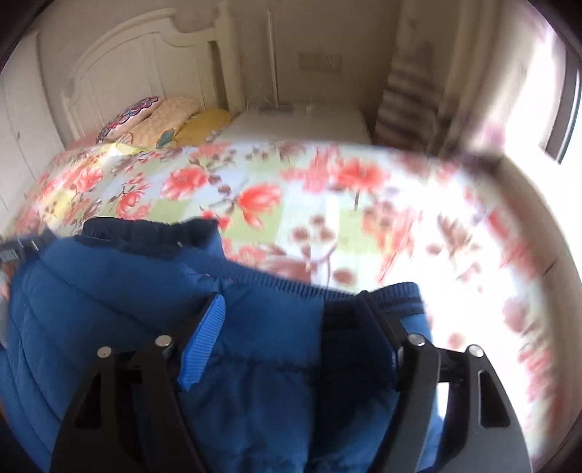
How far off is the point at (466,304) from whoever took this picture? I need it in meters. roughly 0.152 meters
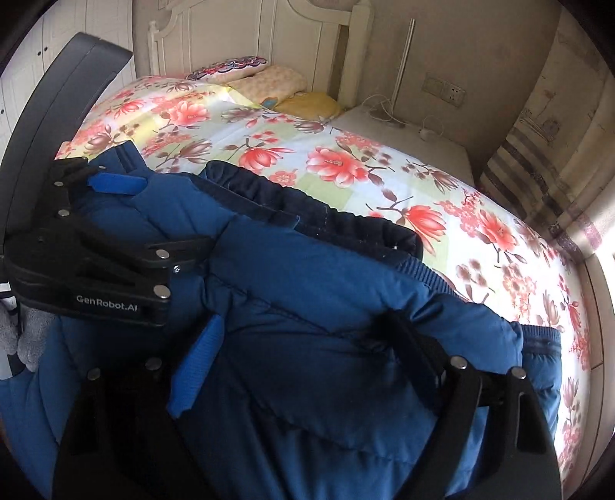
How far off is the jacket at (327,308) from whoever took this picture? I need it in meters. roughly 0.110 meters
